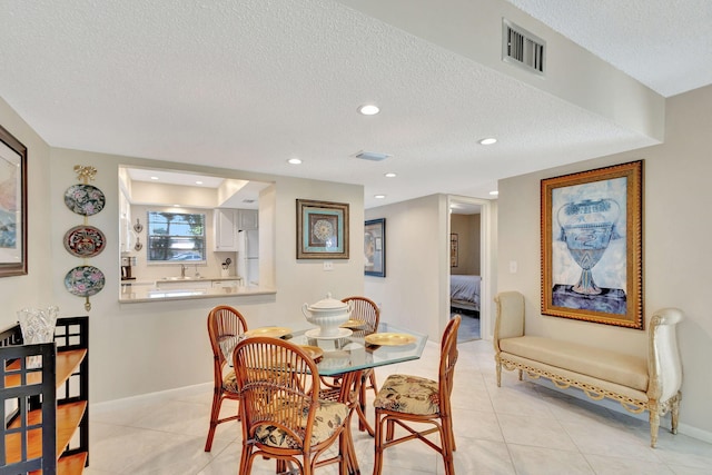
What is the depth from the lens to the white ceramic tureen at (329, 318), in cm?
226.0
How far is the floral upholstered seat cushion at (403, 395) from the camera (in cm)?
204.7
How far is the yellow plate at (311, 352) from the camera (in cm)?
199.7
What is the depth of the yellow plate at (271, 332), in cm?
243.7
